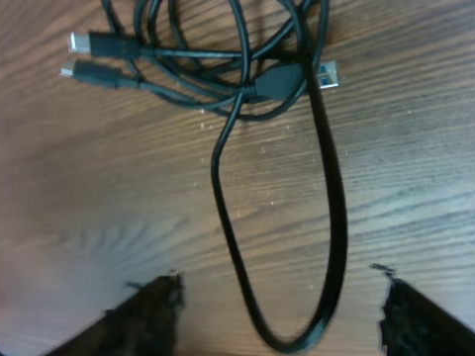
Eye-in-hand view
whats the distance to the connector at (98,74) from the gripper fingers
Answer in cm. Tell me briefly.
16.0cm from the fingertips.

